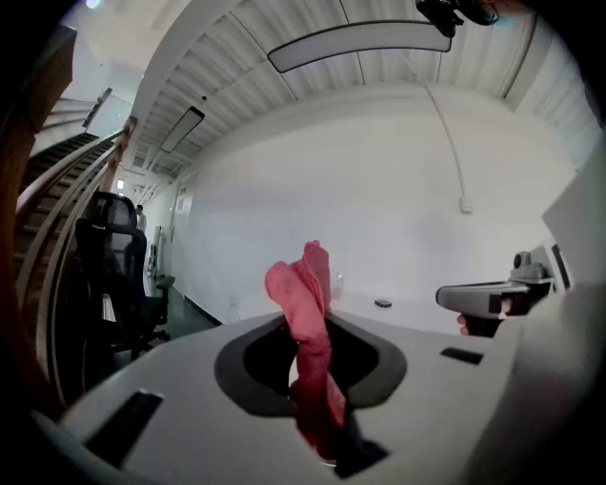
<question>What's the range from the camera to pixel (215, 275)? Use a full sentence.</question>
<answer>Pixel (215, 275) has a depth from the camera of 1.38 m.</answer>
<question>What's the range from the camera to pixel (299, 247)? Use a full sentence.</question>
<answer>Pixel (299, 247) has a depth from the camera of 0.98 m.</answer>
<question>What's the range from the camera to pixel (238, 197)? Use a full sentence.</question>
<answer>Pixel (238, 197) has a depth from the camera of 1.30 m.</answer>
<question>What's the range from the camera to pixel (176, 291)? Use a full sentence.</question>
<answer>Pixel (176, 291) has a depth from the camera of 1.90 m.</answer>
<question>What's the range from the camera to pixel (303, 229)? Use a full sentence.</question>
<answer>Pixel (303, 229) has a depth from the camera of 0.98 m.</answer>
